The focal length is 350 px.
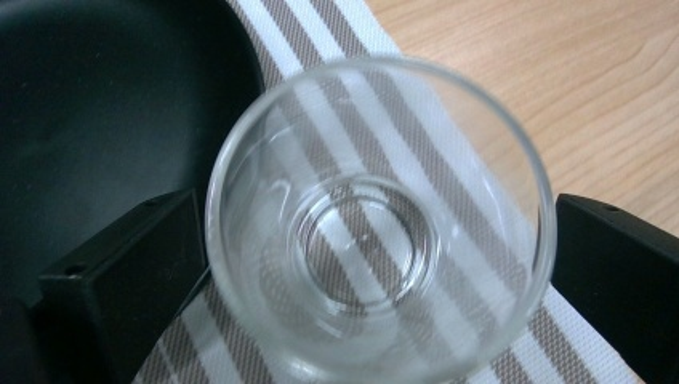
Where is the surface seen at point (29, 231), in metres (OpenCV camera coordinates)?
(-0.137, 0.018, 0.152)

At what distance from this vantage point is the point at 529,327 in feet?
0.475

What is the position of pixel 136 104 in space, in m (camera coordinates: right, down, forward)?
(-0.098, -0.042, 0.168)

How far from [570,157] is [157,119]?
0.200 meters

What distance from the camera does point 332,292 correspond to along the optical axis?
142mm

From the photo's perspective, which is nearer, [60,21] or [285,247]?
[285,247]

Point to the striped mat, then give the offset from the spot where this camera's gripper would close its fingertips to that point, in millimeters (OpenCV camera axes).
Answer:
(561, 336), offset (83, 54, 31)

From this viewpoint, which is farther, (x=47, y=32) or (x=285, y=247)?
(x=47, y=32)

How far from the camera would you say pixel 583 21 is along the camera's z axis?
0.187 meters

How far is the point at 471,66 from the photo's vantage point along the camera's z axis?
0.589 feet

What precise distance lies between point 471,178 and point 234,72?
0.118 metres

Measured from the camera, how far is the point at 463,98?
16.7cm

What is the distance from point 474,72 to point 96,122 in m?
0.190

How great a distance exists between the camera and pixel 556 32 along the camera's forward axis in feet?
0.607

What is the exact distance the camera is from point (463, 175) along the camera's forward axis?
15.9 cm

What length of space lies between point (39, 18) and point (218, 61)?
0.331 ft

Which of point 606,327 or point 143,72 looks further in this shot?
point 143,72

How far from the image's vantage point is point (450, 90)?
168 mm
